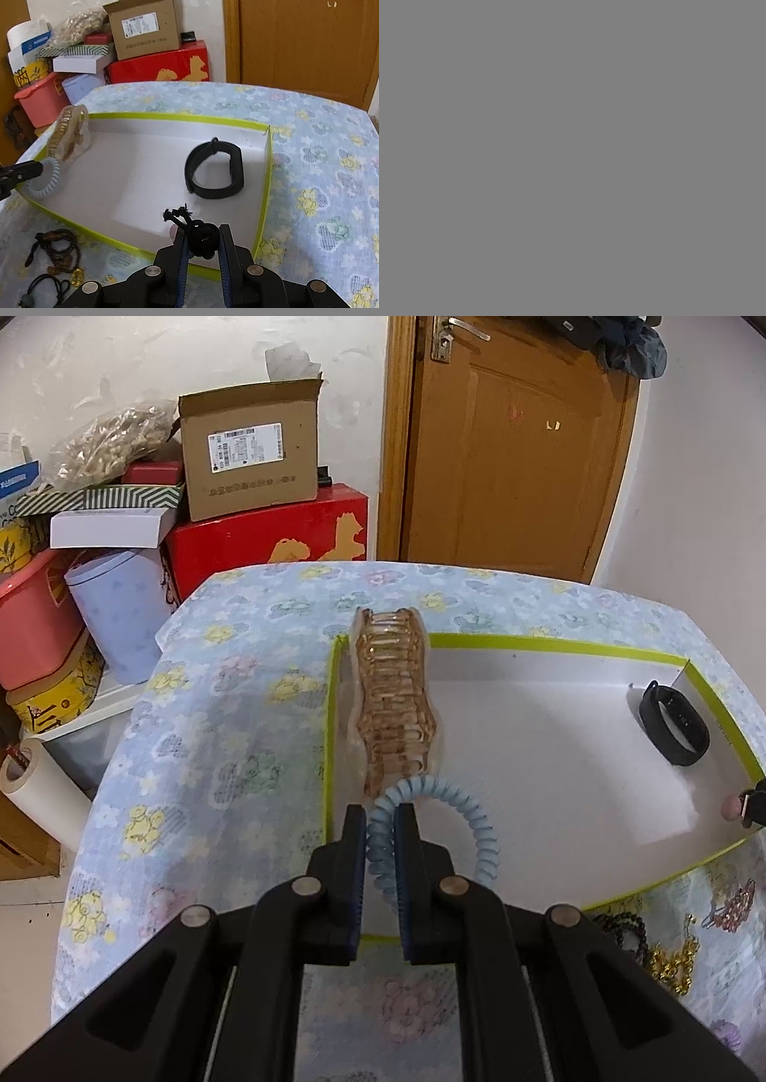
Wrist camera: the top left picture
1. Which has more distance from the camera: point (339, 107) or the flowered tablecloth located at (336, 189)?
point (339, 107)
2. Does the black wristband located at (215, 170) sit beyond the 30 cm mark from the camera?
no
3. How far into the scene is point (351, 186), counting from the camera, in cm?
16.4
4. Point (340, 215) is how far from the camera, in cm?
14.5
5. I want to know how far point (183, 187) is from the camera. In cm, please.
19.2
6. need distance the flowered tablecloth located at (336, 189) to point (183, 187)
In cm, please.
15.6
